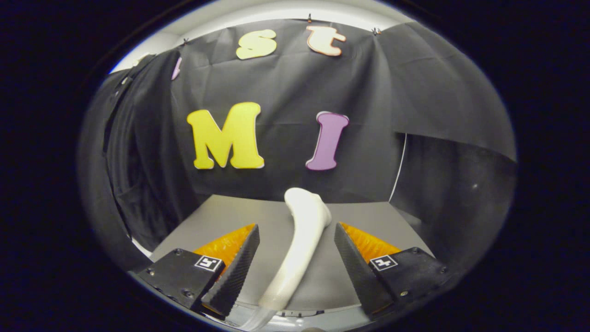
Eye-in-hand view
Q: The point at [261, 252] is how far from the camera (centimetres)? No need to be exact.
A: 21 cm
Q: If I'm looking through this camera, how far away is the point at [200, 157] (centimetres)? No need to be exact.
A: 64 cm
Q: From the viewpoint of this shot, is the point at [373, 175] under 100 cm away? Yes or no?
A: Yes
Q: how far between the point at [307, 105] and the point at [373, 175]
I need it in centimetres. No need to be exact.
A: 49 cm
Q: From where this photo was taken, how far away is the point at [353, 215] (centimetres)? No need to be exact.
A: 32 cm
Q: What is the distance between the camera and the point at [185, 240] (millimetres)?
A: 198 mm
